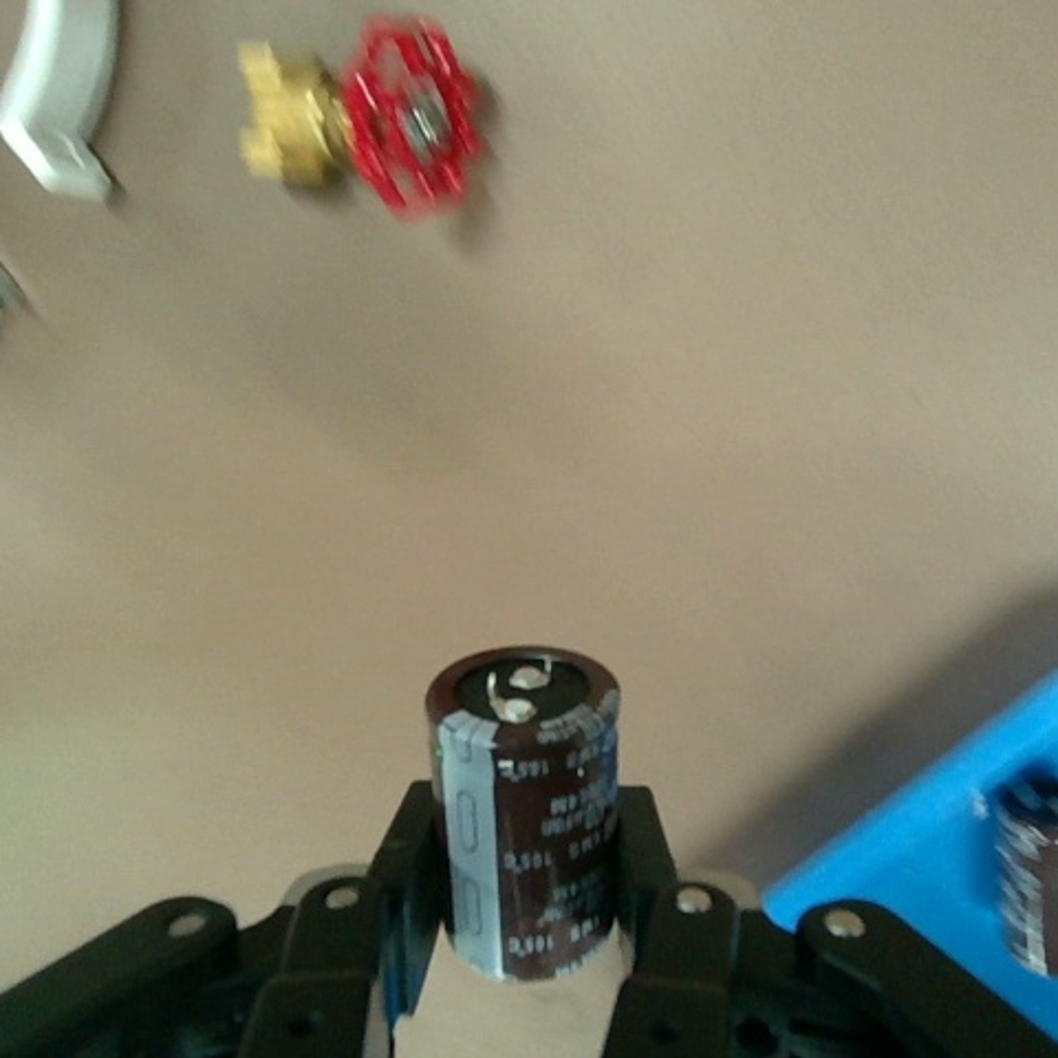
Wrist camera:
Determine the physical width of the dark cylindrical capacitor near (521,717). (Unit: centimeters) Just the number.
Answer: 3
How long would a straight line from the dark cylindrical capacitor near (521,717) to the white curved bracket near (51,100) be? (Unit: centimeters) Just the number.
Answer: 28
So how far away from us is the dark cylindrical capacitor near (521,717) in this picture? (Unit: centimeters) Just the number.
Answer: 13
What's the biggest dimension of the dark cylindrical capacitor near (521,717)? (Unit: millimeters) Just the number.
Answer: 52
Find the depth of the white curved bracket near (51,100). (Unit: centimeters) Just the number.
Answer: 28
